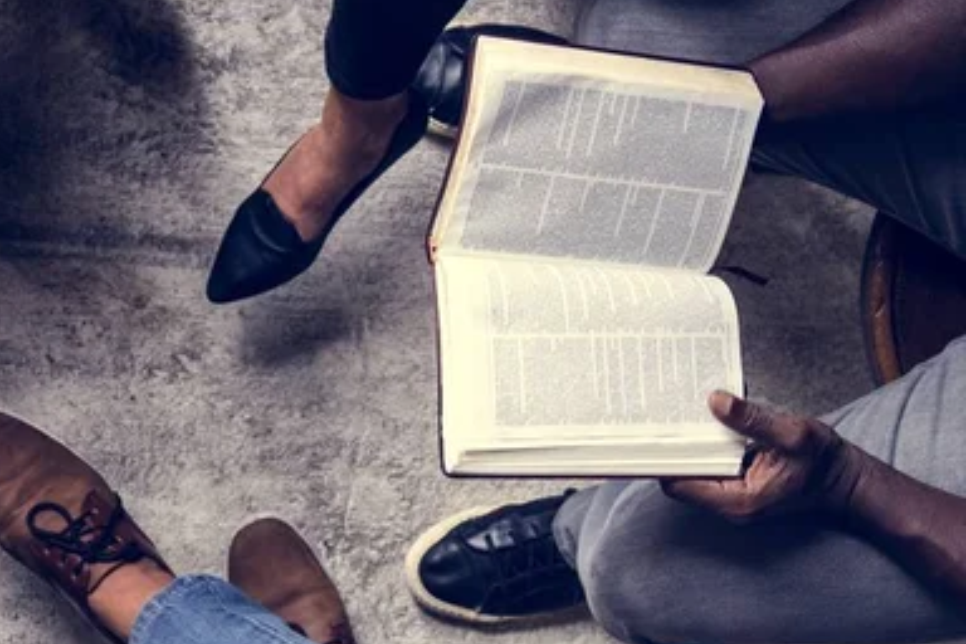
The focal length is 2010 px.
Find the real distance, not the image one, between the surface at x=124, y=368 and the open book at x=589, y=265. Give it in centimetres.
Approximately 47.5 cm.
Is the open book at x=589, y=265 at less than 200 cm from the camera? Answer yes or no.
Yes.
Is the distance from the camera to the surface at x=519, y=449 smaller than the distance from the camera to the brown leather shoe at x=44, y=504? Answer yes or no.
Yes.
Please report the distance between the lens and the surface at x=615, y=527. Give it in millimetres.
Approximately 1593 mm.
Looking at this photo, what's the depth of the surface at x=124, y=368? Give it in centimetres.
Approximately 178.9 cm.
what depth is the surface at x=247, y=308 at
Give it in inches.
Approximately 70.5 in.
